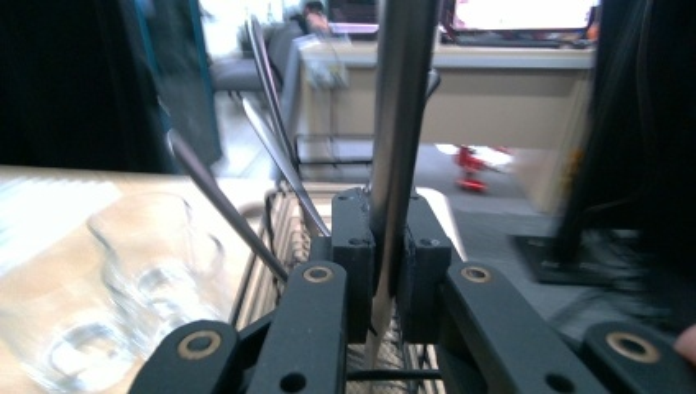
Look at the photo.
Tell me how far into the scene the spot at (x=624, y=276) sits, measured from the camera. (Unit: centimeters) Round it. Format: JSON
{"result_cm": 129}
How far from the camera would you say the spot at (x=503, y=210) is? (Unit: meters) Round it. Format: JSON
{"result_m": 1.77}
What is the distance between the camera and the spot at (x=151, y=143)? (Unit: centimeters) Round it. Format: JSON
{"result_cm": 149}
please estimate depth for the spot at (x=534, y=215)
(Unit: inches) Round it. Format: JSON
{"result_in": 68}
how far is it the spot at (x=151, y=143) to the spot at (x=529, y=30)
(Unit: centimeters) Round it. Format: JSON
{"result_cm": 180}
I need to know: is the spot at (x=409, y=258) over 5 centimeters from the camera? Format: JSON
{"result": true}
